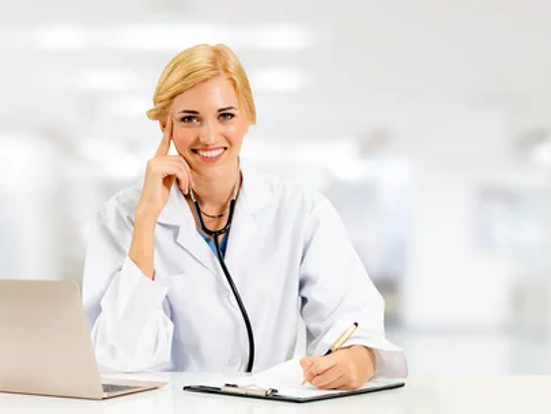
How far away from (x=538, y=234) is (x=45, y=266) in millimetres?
2192

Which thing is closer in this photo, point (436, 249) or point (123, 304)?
point (123, 304)

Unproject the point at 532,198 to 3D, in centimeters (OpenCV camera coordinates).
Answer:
(115, -4, 488)

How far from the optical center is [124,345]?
93.3 inches

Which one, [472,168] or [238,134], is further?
[472,168]

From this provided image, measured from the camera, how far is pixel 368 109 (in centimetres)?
479

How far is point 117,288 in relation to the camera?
2397 mm

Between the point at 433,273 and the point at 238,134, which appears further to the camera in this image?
the point at 433,273

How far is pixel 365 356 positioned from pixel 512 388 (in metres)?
0.28

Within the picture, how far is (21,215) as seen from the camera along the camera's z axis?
15.6 feet

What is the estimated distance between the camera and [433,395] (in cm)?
195

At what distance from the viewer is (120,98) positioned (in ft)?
15.7

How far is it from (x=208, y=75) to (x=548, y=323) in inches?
112

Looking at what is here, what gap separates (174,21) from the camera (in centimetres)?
476

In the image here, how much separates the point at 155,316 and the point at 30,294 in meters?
0.54

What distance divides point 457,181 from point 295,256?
237 cm

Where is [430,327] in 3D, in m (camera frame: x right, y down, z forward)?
(0.69, 0.54, 4.86)

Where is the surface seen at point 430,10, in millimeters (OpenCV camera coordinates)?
(677, -859, 4763)

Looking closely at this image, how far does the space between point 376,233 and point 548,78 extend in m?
1.03

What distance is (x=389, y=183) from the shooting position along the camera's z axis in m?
4.84

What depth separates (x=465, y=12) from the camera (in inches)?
187
